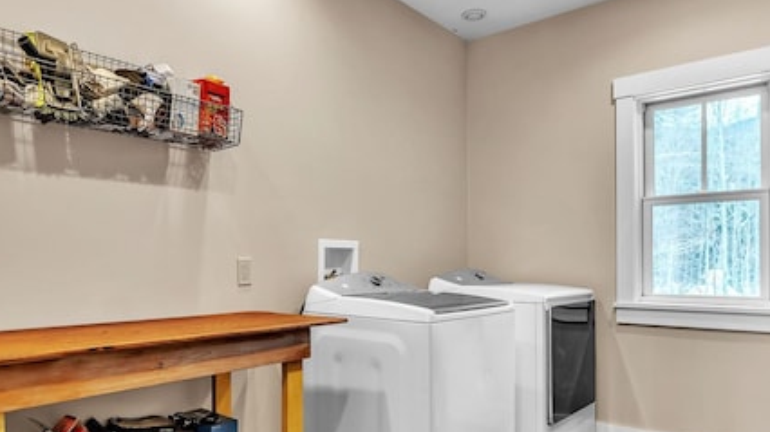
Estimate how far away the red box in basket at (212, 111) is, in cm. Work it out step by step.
Edge pixels: (212, 76), (217, 138)
Physical size ≈ 22.6 cm
Apparent size = √((217 − 212)² + (138 − 76)²) = 62 px
Focal length ≈ 570 px
Distance from the camera = focal length × physical size / apparent size = 570 × 22.6 / 62 = 207.8 cm
